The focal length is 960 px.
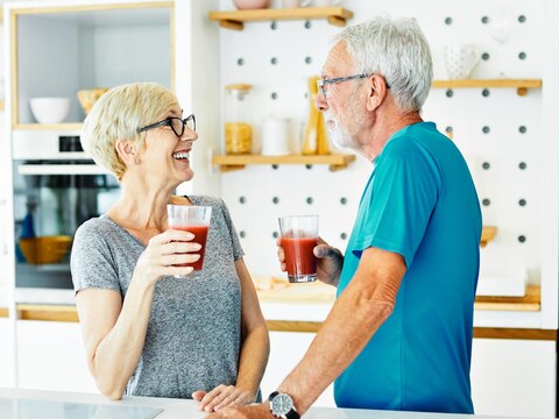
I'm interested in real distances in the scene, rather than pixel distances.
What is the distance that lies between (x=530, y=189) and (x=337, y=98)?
200cm

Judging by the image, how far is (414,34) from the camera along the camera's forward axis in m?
2.05

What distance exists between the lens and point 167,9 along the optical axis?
3855 millimetres

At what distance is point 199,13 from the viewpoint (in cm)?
387

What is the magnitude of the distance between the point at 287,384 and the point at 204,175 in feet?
7.46

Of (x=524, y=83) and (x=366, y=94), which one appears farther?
(x=524, y=83)

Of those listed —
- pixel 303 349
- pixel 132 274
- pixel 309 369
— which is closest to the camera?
pixel 309 369

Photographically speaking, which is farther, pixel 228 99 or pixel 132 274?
pixel 228 99

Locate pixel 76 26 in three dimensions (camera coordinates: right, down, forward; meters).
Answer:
(-0.89, -0.80, 4.16)

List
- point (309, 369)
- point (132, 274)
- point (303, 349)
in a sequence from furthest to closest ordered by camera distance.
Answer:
point (303, 349), point (132, 274), point (309, 369)

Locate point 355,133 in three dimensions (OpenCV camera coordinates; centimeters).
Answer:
(17, -17, 211)

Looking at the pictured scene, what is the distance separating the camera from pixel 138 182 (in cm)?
227

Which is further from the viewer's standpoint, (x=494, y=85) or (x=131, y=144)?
(x=494, y=85)

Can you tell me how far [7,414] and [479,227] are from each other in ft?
3.39

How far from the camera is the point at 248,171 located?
13.7 ft

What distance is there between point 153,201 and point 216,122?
1.86 meters

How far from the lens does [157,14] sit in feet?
12.9

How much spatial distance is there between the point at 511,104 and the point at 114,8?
164 cm

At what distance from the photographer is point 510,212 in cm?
391

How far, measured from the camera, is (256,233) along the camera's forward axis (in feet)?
13.7

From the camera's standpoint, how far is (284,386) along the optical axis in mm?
1759

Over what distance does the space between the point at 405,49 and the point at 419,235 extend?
16.5 inches

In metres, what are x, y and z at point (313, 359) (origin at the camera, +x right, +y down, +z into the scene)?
(0.06, 0.28, 1.80)
